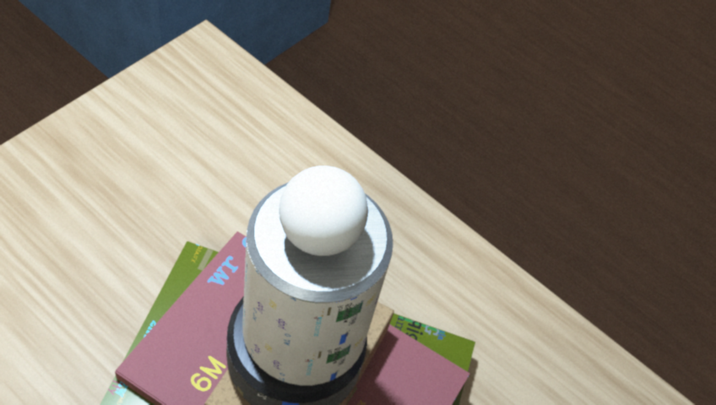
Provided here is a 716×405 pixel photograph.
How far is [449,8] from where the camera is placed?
7.348 feet

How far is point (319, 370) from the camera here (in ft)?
1.580

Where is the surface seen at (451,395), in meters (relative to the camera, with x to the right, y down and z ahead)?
(0.063, 0.129, 0.580)

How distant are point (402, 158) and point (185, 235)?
4.265 feet

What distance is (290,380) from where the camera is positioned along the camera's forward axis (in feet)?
1.613

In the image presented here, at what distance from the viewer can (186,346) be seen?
576 millimetres

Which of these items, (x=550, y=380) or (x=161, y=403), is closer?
(x=161, y=403)

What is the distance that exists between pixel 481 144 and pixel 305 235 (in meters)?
1.630

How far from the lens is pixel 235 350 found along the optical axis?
0.508 meters

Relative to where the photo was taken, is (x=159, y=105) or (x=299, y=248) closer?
(x=299, y=248)

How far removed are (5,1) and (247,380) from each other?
6.000ft

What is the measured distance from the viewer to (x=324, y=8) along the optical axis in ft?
6.857

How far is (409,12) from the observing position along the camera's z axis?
2211mm

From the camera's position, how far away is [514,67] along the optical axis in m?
2.146

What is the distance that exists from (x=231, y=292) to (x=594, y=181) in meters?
1.509

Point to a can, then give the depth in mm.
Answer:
(310, 297), 413 mm

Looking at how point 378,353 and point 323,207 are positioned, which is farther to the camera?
point 378,353

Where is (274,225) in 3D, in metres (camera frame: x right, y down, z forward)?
(-0.041, 0.012, 0.430)
